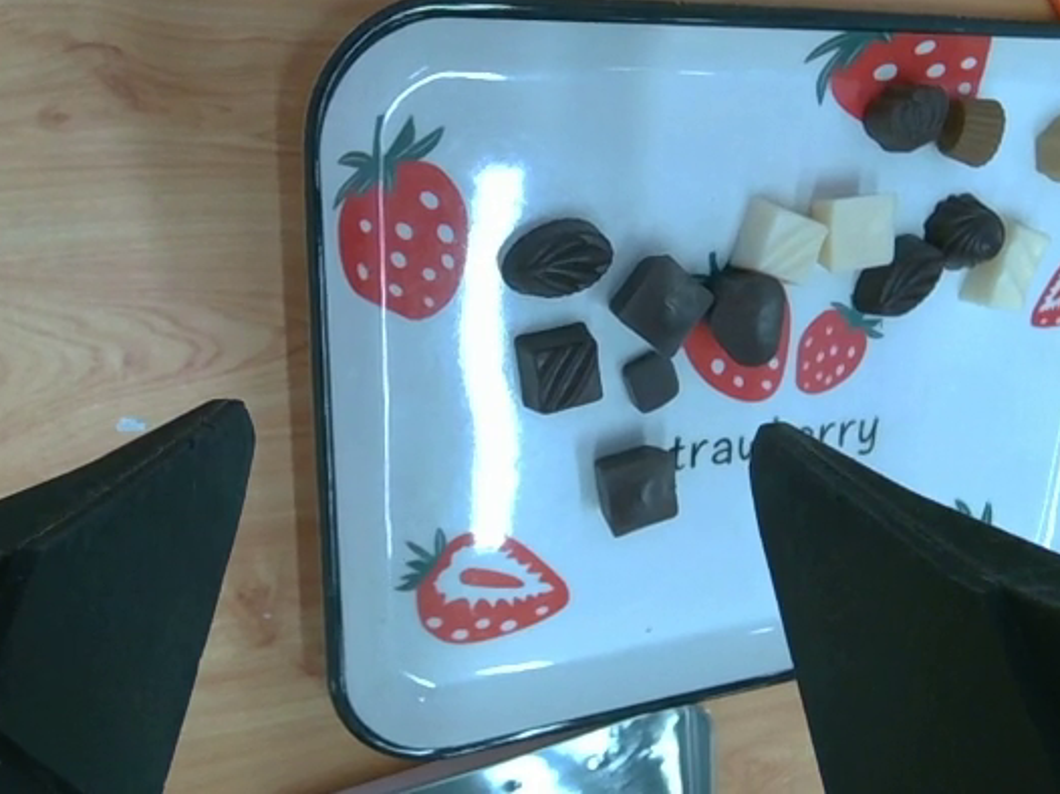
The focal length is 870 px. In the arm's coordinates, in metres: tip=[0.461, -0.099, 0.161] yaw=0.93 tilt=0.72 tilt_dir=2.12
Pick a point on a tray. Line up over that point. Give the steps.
Tray: at (625, 113)
Spot straight below the gripper: (368, 289)
Error right in the image ≈ 0.085 m
Error up in the image ≈ 0.056 m
Image right, in the arm's axes = (cos(yaw), sin(yaw)) = (cos(0.93), sin(0.93)) = (0.598, 0.802)
Image up, in the arm's axes = (-sin(yaw), cos(yaw)) = (-0.802, 0.598)
Move = error right · image right + error up · image up = 0.085 · (0.598, 0.802) + 0.056 · (-0.802, 0.598) = (0.006, 0.102) m
New position = tip + move = (0.461, -0.099) + (0.006, 0.102) = (0.467, 0.003) m
Distance to move = √(0.006² + 0.102²) = 0.102 m
Lined up already (within 0.02 m)? 0.102 ≥ 0.02, so no
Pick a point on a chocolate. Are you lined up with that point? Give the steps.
Chocolate: at (559, 258)
Spot straight below the gripper: (368, 289)
Error right in the image ≈ 0.061 m
Error up in the image ≈ 0.009 m
Image right, in the arm's axes = (cos(yaw), sin(yaw)) = (cos(0.93), sin(0.93)) = (0.598, 0.802)
Image up, in the arm's axes = (-sin(yaw), cos(yaw)) = (-0.802, 0.598)
Move = error right · image right + error up · image up = 0.061 · (0.598, 0.802) + 0.009 · (-0.802, 0.598) = (0.029, 0.054) m
New position = tip + move = (0.461, -0.099) + (0.029, 0.054) = (0.490, -0.045) m
Distance to move = √(0.029² + 0.054²) = 0.061 m
Lined up (within 0.02 m)? 0.061 ≥ 0.02, so no
